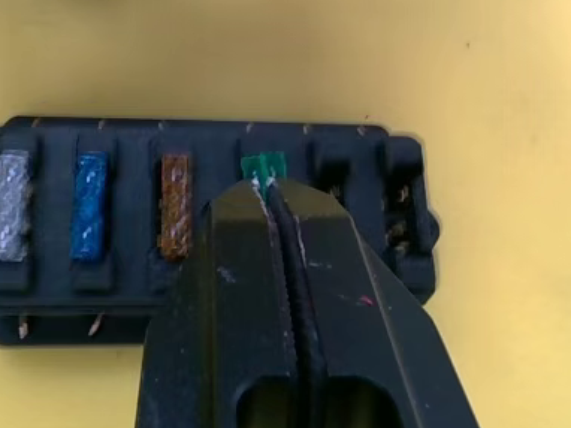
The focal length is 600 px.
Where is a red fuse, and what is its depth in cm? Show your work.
Pixel: (177, 184)
Endpoints: (174, 154), (174, 261)
Size in pixels = 261 - 154 = 107 px
True size ~ 2.1 cm
Depth = focal length * true size / size in pixels = 600 * 2.1 / 107 = 11.8 cm
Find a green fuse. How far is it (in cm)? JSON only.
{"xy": [263, 165], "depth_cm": 11.9}
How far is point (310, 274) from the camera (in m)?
0.07
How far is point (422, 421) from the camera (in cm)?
5.6
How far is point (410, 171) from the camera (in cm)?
12.2
